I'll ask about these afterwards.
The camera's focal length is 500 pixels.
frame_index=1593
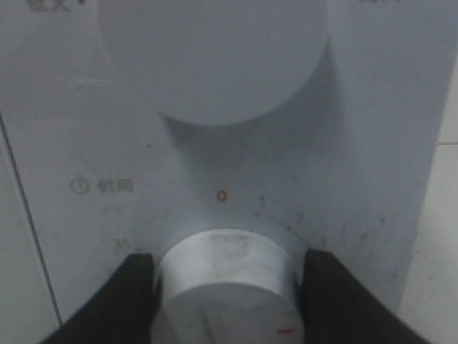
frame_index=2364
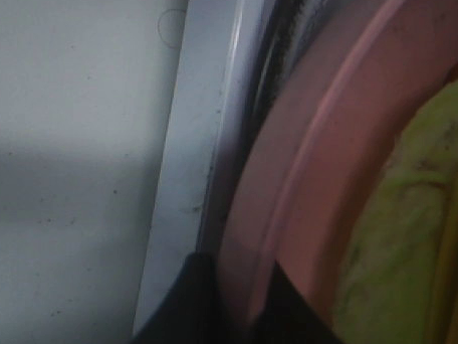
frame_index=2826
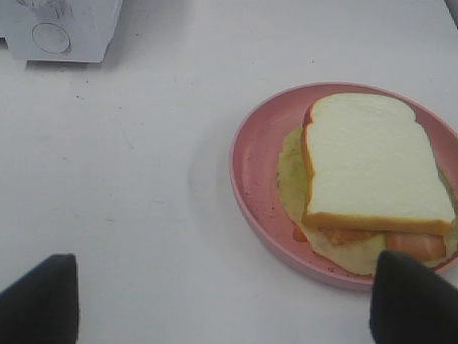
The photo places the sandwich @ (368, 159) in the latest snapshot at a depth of 39 cm.
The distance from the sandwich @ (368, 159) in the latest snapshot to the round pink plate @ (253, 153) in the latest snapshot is 10 cm.
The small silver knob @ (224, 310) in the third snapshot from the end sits 11 cm from the camera.
